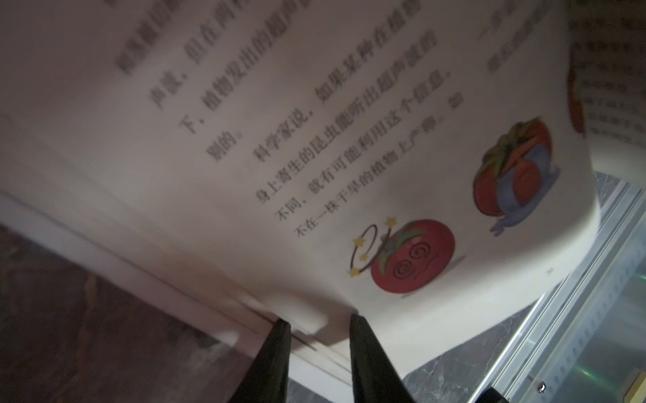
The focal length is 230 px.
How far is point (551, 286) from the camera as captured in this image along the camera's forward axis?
14.3 cm

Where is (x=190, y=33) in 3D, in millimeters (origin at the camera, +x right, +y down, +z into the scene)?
(-29, -35, 50)

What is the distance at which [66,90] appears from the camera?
5.2cm

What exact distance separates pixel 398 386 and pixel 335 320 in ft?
0.145

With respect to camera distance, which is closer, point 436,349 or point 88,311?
point 88,311

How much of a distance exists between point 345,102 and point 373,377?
72 mm

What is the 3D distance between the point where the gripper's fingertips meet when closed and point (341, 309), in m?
0.011

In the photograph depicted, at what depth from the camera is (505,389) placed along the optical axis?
17.3 cm

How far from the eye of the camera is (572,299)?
0.671 ft

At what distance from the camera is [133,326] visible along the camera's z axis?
78mm

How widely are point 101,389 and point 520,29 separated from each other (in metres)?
0.172

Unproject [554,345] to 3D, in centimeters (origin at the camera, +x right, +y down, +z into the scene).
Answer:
(21.5, 12.5, 20.7)

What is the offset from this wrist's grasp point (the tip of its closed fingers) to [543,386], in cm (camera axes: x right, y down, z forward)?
(20.8, 11.3, 11.4)

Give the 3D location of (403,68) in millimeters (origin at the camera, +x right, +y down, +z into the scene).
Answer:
(22, -33, 60)

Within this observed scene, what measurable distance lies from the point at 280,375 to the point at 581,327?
0.310 metres

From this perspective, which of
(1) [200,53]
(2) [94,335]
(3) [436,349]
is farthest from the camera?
(3) [436,349]

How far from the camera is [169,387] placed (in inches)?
3.39

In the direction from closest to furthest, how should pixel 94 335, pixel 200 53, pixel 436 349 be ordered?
pixel 200 53 → pixel 94 335 → pixel 436 349

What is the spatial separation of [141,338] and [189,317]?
1.6 cm

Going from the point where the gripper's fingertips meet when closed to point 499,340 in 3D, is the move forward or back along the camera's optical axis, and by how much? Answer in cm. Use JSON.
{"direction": "forward", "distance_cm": 7.7}

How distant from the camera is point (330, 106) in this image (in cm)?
6.1

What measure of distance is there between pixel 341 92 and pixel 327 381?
0.405 ft

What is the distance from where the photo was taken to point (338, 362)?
0.111m

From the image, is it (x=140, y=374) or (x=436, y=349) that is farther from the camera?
(x=436, y=349)

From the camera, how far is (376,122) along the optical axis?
6.6 cm

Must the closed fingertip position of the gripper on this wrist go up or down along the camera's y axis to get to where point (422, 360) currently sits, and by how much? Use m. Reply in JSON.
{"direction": "down", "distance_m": 0.040}

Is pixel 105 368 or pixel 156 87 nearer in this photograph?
pixel 156 87
